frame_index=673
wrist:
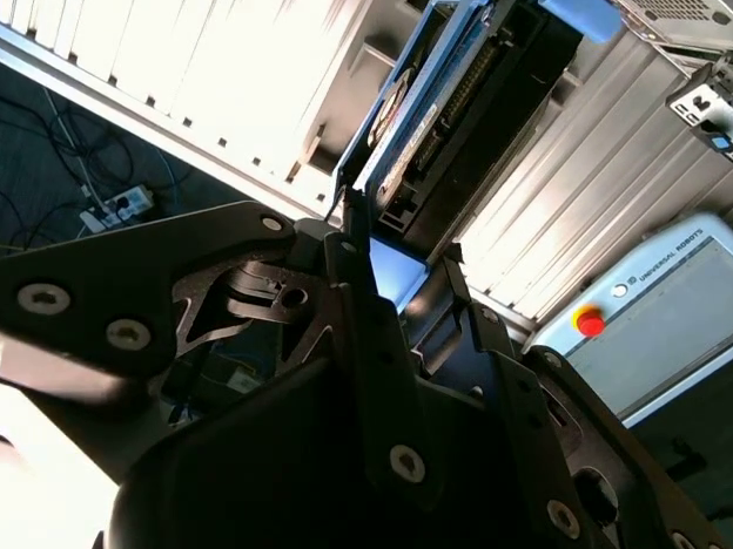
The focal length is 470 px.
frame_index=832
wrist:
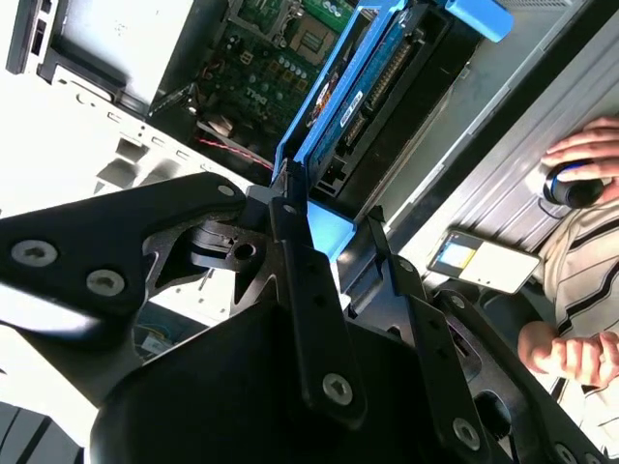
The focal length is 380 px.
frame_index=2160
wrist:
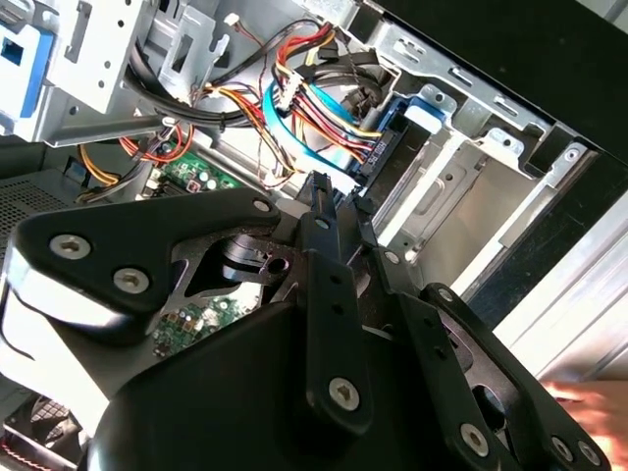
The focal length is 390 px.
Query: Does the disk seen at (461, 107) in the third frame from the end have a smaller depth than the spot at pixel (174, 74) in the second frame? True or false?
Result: True.
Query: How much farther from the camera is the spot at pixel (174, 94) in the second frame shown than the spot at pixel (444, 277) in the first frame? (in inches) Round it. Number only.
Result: 10
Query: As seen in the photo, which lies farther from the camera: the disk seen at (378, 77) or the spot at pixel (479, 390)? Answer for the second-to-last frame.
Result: disk seen at (378, 77)
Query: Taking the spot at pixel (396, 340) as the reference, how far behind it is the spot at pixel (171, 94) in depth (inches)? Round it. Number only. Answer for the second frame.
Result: 11
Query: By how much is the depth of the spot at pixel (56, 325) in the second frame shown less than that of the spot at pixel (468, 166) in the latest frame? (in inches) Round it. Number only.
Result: 11
